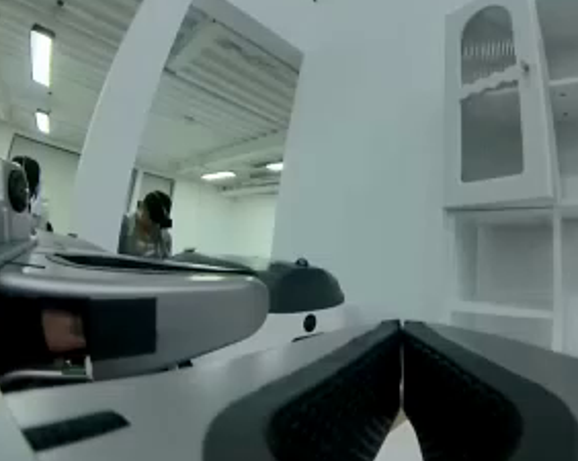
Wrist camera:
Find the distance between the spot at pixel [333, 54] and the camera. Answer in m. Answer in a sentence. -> It's about 1.68 meters away.
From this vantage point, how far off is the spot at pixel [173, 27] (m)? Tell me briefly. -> Approximately 1.42 meters.
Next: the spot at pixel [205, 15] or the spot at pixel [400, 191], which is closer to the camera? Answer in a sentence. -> The spot at pixel [400, 191] is the nearer one.
